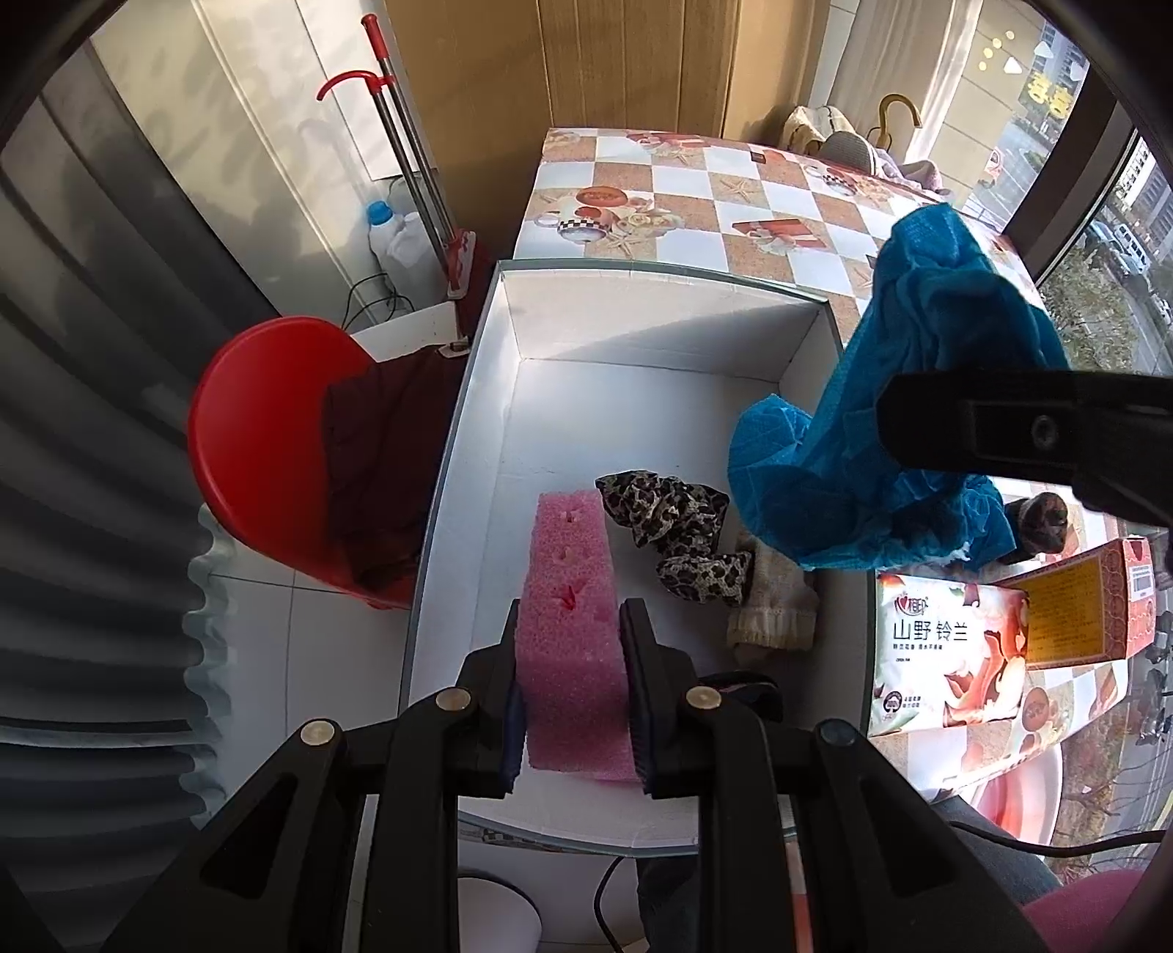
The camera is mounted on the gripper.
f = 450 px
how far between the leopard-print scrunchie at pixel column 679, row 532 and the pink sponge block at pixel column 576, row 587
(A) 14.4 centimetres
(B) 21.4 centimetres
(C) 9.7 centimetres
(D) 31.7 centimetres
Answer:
A
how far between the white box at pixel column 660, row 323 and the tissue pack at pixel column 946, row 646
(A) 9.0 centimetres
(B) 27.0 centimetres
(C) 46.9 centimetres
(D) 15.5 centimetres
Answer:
B
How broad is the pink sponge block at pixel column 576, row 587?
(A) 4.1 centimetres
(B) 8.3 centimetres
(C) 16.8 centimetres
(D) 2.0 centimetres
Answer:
D
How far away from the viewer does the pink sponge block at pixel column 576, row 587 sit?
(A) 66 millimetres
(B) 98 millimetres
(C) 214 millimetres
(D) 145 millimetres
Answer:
B
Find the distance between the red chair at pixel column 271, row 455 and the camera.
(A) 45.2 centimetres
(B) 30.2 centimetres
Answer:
A
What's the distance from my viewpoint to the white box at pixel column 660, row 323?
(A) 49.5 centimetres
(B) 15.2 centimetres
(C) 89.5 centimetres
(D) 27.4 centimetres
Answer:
D
